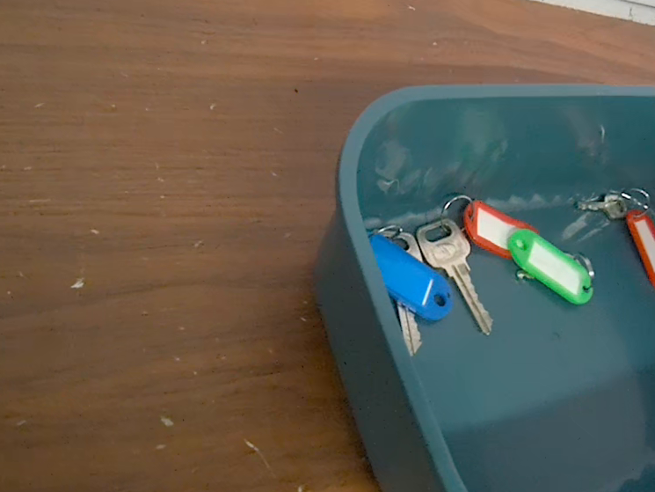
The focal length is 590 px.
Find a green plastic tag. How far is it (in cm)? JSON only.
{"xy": [536, 253], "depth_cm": 28.8}
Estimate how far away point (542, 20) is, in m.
0.404
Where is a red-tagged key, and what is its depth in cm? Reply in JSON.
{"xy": [642, 227], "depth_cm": 33.5}
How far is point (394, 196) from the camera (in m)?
0.257
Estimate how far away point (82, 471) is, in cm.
18.0
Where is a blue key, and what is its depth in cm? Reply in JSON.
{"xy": [419, 290], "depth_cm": 25.1}
